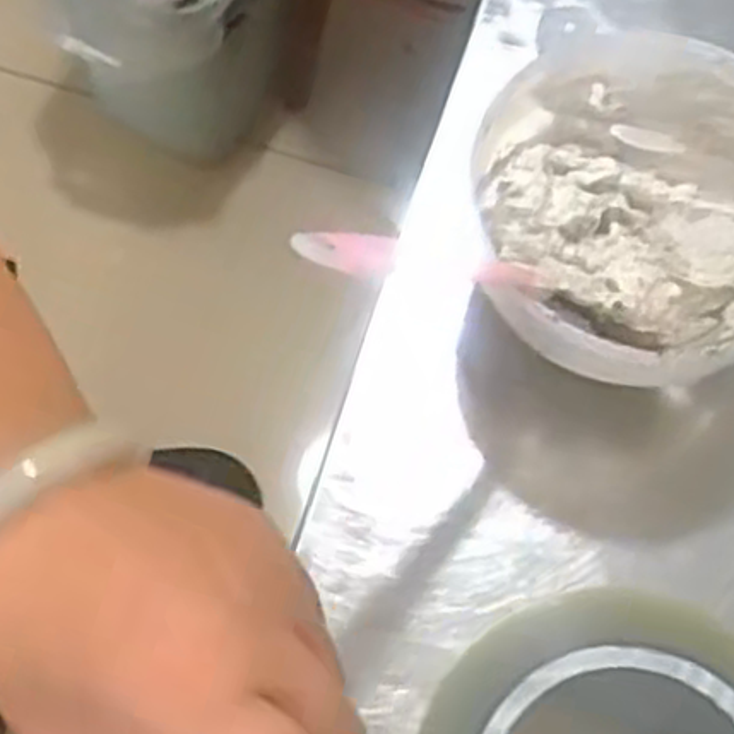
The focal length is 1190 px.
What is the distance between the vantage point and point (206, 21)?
1152 millimetres

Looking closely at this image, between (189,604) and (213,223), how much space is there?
4.243ft

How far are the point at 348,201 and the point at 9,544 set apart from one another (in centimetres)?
124.8

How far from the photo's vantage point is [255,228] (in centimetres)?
151.9

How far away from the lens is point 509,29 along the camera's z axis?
1.692ft

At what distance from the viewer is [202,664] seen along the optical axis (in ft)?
0.831

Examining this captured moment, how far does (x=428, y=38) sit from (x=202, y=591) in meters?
1.203

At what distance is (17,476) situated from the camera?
0.930 feet

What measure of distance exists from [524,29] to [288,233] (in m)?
1.011

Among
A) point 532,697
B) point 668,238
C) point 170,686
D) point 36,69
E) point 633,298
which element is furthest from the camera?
point 36,69

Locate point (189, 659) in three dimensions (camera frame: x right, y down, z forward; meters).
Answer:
(-0.038, 0.062, 0.253)

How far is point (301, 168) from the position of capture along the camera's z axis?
1490 millimetres

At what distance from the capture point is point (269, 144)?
4.845 ft

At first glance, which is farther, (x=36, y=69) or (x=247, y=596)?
(x=36, y=69)

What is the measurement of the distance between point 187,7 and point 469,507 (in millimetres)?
833

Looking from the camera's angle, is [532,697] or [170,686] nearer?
[170,686]

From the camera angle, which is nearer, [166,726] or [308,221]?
[166,726]

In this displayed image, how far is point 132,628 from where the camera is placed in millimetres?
254

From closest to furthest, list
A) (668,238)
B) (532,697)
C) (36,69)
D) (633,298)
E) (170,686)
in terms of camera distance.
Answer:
(170,686), (532,697), (633,298), (668,238), (36,69)

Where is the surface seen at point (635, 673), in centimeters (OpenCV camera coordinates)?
(7.6, 8.6, 33.9)

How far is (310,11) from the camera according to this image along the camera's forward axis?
1.407 metres

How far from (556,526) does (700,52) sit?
178 millimetres

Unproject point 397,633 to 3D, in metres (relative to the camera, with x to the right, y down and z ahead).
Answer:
(0.011, 0.095, 0.426)
